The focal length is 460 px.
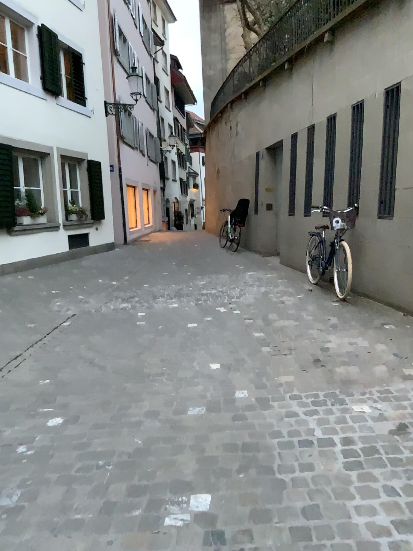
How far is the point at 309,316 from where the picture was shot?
15.2ft

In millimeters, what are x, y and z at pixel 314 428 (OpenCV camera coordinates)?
(583, 854, 2463)

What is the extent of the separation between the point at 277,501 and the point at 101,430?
1152 millimetres

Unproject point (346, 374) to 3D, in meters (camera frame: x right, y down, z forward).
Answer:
(0.97, 0.72, 3.14)

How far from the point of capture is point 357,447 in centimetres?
225

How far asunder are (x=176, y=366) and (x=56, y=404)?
3.11 ft

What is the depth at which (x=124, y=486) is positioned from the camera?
6.85ft

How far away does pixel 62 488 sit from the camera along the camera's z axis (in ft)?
6.93

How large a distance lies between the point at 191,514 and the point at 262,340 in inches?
89.2

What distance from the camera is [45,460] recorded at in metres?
2.36

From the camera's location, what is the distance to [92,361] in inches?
149

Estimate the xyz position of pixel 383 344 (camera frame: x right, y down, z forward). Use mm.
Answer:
(1423, 601, 3676)

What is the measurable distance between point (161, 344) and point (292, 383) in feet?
4.68

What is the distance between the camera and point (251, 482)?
2.05 m

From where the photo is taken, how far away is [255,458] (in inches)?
87.9

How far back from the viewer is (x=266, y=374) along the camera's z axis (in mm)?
3273

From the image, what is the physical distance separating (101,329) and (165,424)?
2239 mm
